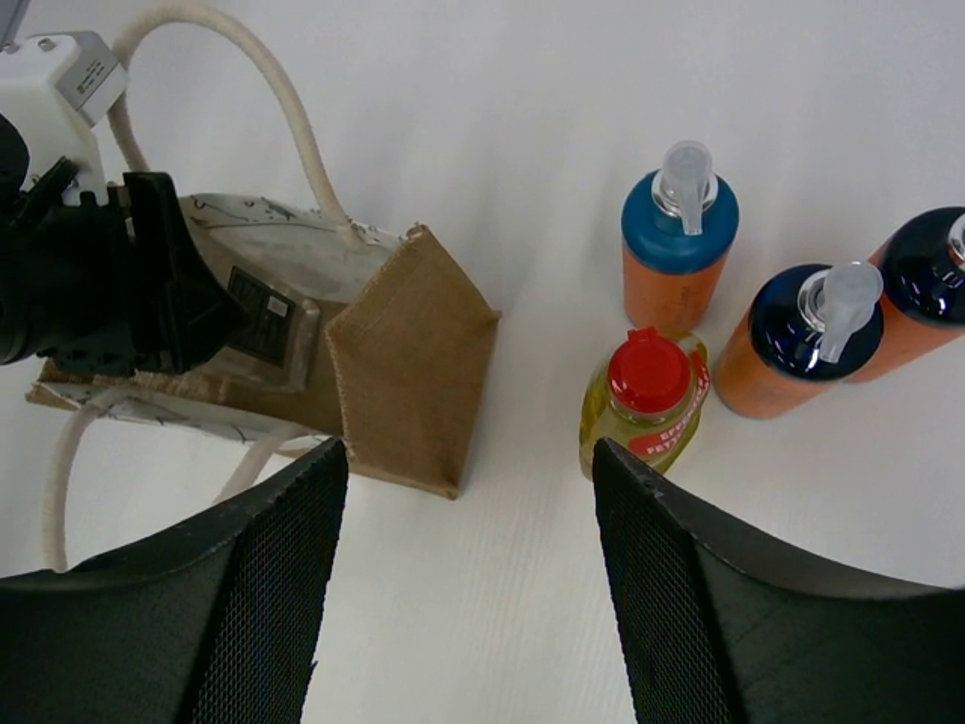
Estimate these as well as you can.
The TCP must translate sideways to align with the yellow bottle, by 6.1 cm right.
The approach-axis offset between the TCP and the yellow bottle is 4.5 cm.
